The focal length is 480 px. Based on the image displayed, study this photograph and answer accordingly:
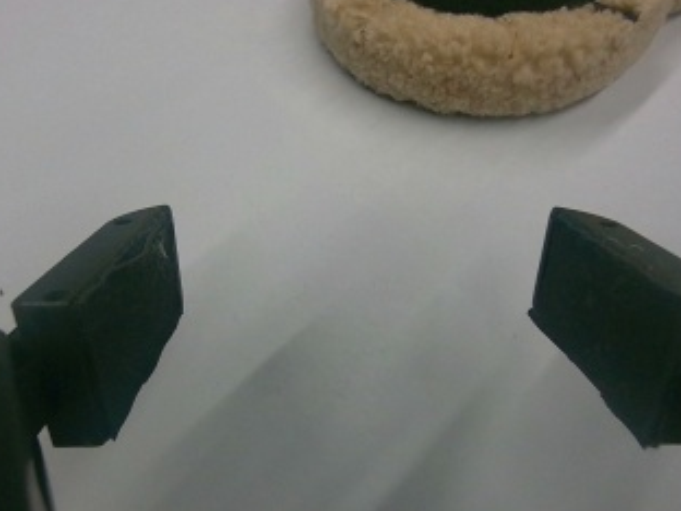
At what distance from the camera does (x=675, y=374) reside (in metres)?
0.070

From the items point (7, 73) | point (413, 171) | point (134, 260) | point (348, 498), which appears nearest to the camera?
point (134, 260)

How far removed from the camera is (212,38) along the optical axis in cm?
20.0

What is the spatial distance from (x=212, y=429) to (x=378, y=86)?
0.408ft

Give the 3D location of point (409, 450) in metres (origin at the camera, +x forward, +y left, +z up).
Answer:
(0.110, -0.016, -0.045)

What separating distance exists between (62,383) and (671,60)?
226mm

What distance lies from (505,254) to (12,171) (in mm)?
166

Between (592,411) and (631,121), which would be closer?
(592,411)

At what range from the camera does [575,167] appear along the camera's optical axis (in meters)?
0.156

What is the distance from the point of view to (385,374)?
12.0 centimetres

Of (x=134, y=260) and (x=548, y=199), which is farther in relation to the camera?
(x=548, y=199)

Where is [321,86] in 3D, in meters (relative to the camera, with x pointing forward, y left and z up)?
(0.181, 0.007, 0.065)

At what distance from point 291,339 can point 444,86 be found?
3.75 inches

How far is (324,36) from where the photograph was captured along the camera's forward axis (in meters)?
0.178

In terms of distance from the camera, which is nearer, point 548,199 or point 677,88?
point 548,199

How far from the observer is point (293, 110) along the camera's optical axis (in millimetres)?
174

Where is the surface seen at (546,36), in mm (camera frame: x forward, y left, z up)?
(145, -63, 67)

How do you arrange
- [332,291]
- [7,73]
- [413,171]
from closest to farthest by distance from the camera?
[332,291] → [413,171] → [7,73]

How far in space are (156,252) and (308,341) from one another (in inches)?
2.01

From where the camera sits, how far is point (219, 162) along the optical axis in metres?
0.161

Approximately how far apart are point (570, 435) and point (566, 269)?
0.148 ft

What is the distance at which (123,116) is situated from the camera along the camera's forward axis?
0.174m

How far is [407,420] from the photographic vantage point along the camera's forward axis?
0.114 metres
